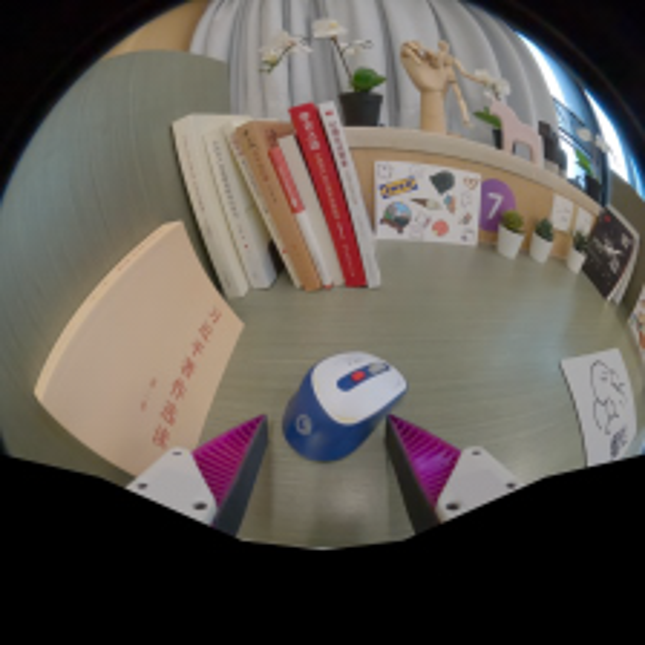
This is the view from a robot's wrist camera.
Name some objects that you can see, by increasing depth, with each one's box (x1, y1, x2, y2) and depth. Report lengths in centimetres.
- beige book: [35, 222, 242, 475], 14.8 cm
- blue and white mouse: [282, 351, 406, 461], 17.3 cm
- white book: [222, 115, 302, 288], 19.6 cm
- white book: [317, 101, 380, 288], 19.8 cm
- brown book: [236, 121, 322, 291], 20.5 cm
- red book: [288, 104, 366, 288], 20.7 cm
- white book: [279, 135, 346, 285], 22.0 cm
- white book: [173, 115, 248, 299], 23.2 cm
- white book: [204, 115, 276, 288], 29.8 cm
- small potted plant: [498, 210, 524, 259], 35.4 cm
- sticker sheet: [374, 161, 481, 245], 39.4 cm

